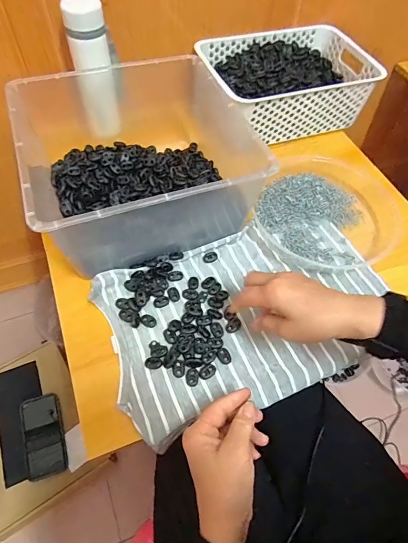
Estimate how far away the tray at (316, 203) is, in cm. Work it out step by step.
Opposite edges: (255, 214), (400, 215)
Physical size ≈ 23.4 cm
Size in the image = sqrt((400 - 255)^2 + (215 - 214)^2) = 145 px
Focal length ≈ 360 px
Depth = focal length * physical size / size in the image = 360 * 23.4 / 145 = 58.1 cm
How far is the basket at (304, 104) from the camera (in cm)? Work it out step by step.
Opposite edges: (225, 93), (387, 71)
Physical size ≈ 31.4 cm
Size in the image = sqrt((387 - 225)^2 + (93 - 71)^2) = 163 px
Depth = focal length * physical size / size in the image = 360 * 31.4 / 163 = 69.3 cm
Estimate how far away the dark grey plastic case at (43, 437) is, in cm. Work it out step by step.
Opposite edges: (38, 396), (49, 476)
Physical size ≈ 17.8 cm
Size in the image = sqrt((49 - 38)^2 + (476 - 396)^2) = 81 px
Depth = focal length * physical size / size in the image = 360 * 17.8 / 81 = 79.1 cm
